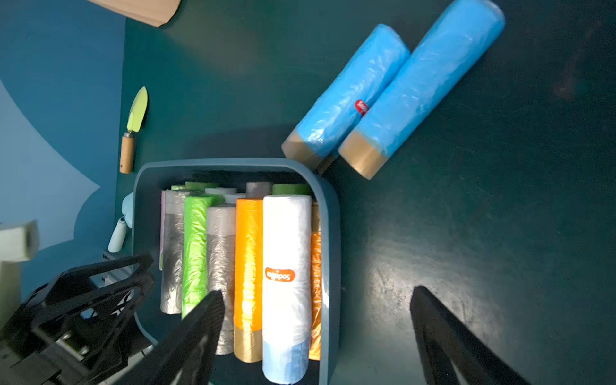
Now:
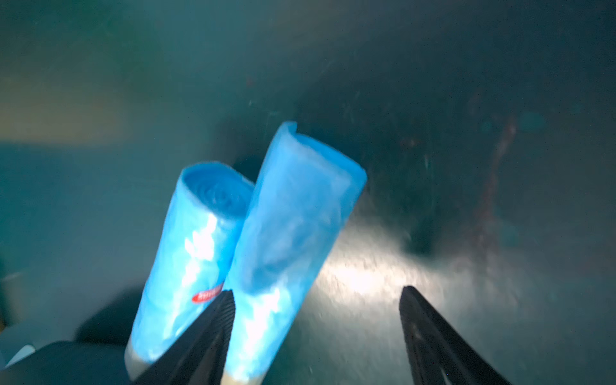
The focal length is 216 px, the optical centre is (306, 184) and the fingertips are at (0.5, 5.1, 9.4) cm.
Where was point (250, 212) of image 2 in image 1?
[424, 42]
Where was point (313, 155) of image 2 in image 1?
[479, 4]
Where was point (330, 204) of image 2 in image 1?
[481, 30]
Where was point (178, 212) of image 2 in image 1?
[375, 41]
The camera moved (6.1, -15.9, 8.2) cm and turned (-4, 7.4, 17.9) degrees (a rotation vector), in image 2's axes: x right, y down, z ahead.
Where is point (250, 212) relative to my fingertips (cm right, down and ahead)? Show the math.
Match in image 1: (424, 42)
Lens distortion: small, but non-square pixels can throw off triangulation
Estimated depth ≈ 10.1 cm
Right of the camera = (x − centre x) × depth / focal length = (250 − 306) × 10.1 / 216 = -2.6 cm
Down from the camera = (y − centre y) × depth / focal length = (212 − 184) × 10.1 / 216 = 1.3 cm
From the fingertips = (right, down, depth) − fingertips = (-2.6, 1.3, 10.1) − (0.5, 5.1, 9.4) = (-3.1, -3.8, 0.7) cm
Is that point where the fingertips would close? no
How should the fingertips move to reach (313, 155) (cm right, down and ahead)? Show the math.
Match in image 1: (479, 4)
Lens distortion: small, but non-square pixels can throw off triangulation
Estimated depth ≈ 8.0 cm
Right of the camera = (x − centre x) × depth / focal length = (313 − 306) × 8.0 / 216 = 0.3 cm
Down from the camera = (y − centre y) × depth / focal length = (155 − 184) × 8.0 / 216 = -1.1 cm
From the fingertips = (right, down, depth) − fingertips = (0.3, -1.1, 8.0) − (0.5, 5.1, 9.4) = (-0.2, -6.2, -1.4) cm
Is that point where the fingertips would close? no
